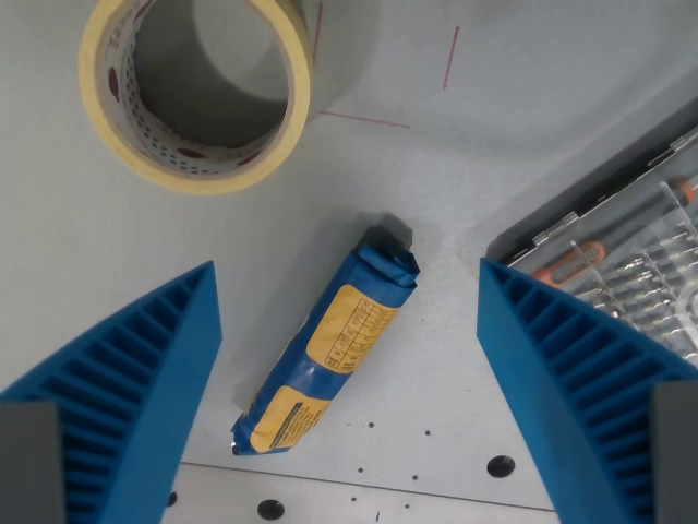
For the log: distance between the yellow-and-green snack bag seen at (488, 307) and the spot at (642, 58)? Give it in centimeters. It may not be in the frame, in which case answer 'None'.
None

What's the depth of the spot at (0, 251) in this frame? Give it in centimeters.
35.5

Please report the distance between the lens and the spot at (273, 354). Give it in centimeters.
38.5

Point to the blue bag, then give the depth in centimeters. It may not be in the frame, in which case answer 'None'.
(329, 345), 35.0 centimeters

